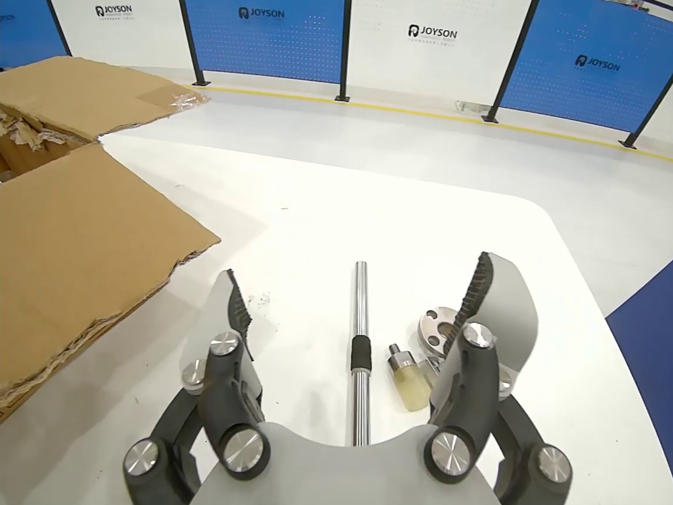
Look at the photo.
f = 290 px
the small vial seen at (x=406, y=378) long side - 6.2 cm
closer to camera (the metal rod seen at (x=362, y=309) vs the small vial seen at (x=406, y=378)) - the small vial
point-to-point distance the metal rod seen at (x=362, y=309)–the round flange seen at (x=433, y=324) - 7.7 cm
grip width for the small vial seen at (x=406, y=378) - 2.6 cm
